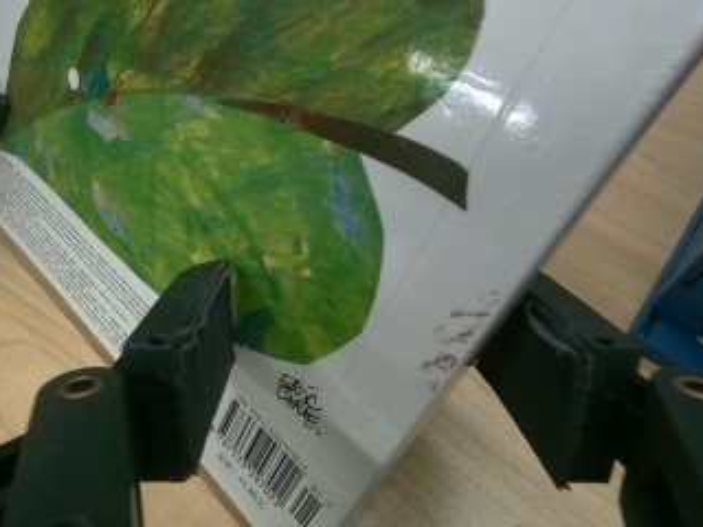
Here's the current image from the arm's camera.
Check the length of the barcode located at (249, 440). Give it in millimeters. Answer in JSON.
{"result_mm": 20}
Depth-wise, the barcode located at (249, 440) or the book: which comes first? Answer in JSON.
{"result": "book"}
